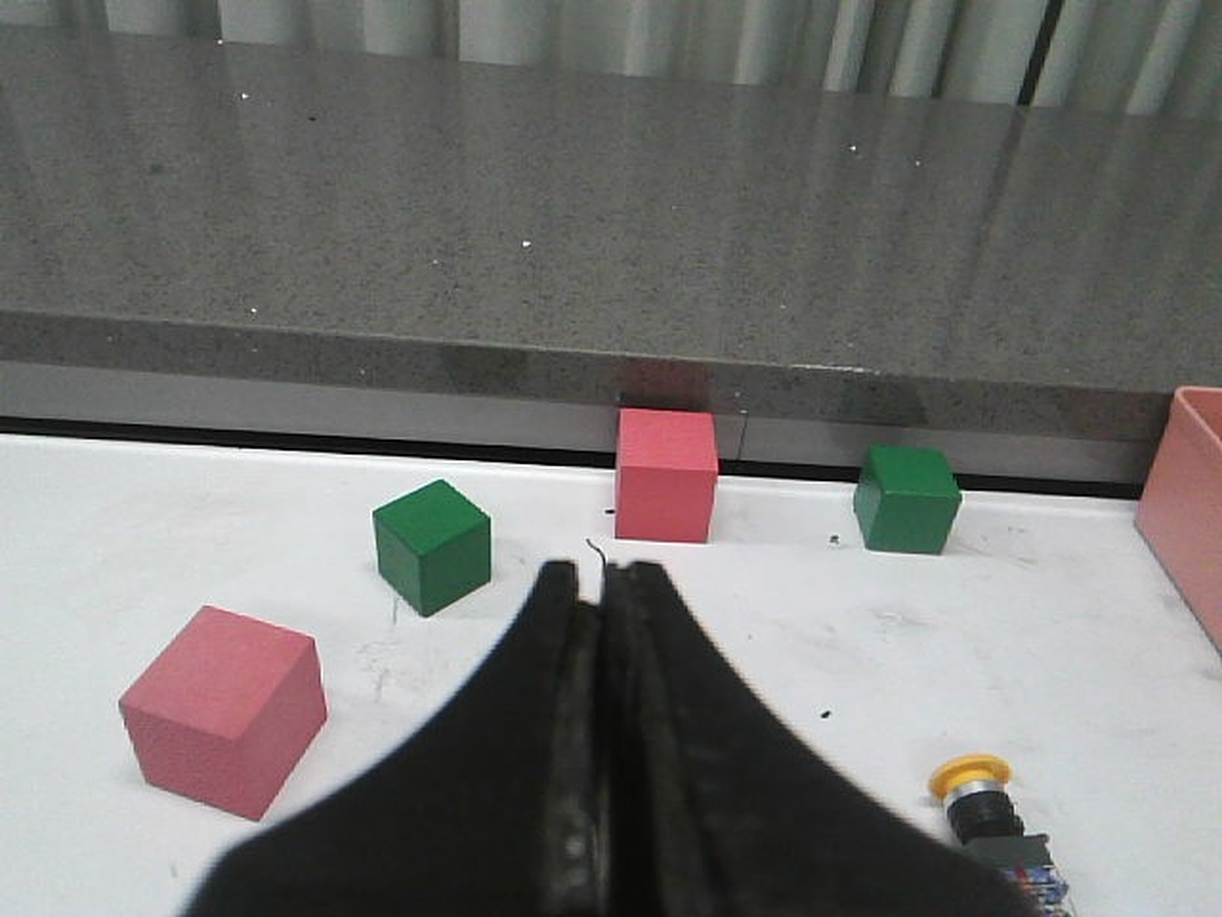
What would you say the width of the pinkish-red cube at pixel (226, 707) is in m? 0.080 meters
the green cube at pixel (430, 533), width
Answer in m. 0.071 meters
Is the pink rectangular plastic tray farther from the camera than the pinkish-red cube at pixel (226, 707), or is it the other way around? The pink rectangular plastic tray
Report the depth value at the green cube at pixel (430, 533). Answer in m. 0.514 meters
